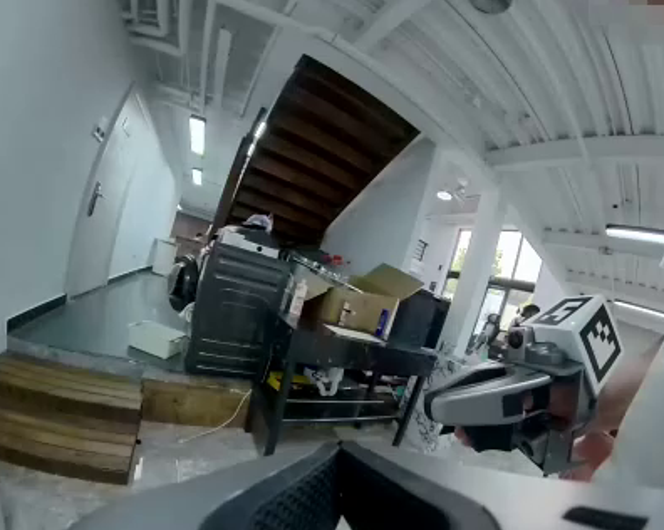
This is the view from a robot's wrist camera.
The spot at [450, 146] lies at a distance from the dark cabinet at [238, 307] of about 7.6 feet.
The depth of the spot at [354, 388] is 6.1 feet.
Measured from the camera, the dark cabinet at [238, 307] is 5.0 feet away.
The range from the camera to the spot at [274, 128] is 8.0 feet.
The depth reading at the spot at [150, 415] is 3.8 feet.
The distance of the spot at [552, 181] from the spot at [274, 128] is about 9.8 feet.
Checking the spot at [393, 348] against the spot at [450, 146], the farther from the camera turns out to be the spot at [450, 146].
